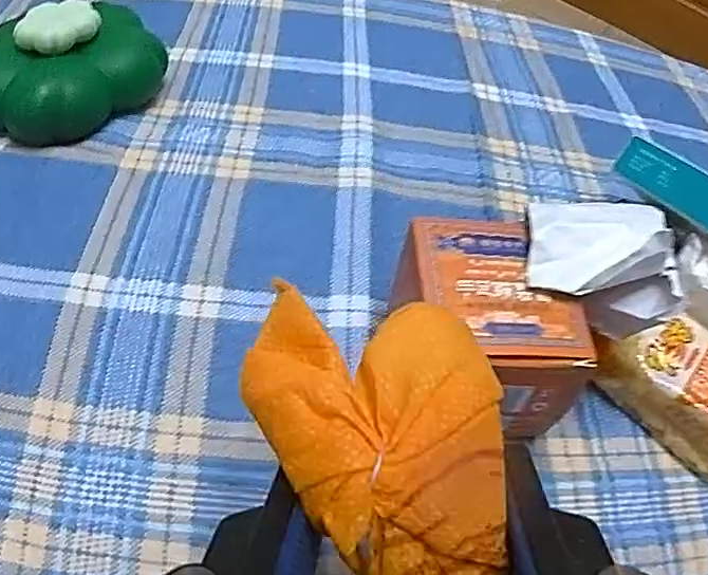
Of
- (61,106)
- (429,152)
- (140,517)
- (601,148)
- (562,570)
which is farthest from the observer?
(601,148)

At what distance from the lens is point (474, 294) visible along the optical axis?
162 mm

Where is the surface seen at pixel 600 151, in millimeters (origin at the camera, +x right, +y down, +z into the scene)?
(120, -67, 298)

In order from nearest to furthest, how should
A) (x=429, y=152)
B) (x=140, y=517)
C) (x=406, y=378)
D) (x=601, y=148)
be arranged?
(x=406, y=378)
(x=140, y=517)
(x=429, y=152)
(x=601, y=148)

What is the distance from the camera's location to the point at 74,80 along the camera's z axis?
9.25 inches

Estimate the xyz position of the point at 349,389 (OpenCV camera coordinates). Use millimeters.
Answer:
(-1, 17, 107)

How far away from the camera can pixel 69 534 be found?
0.150 m

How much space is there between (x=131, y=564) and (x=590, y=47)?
0.385 m

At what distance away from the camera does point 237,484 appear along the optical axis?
16.7 centimetres

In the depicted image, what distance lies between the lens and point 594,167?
0.288m

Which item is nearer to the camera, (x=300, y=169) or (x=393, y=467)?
(x=393, y=467)

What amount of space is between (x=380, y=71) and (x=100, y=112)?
13.9cm

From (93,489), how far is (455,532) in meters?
0.111

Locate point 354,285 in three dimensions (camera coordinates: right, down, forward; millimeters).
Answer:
(0, -1, 218)

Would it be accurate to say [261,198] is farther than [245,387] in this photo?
Yes

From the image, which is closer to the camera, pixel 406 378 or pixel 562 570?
pixel 562 570

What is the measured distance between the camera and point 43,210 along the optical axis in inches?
8.66

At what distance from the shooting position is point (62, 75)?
0.767 feet

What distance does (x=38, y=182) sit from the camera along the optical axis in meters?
0.229

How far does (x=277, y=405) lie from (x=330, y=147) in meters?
0.177

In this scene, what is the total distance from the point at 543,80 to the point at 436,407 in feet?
0.932

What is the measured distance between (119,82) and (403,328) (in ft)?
0.644

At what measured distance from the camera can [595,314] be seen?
0.176 metres
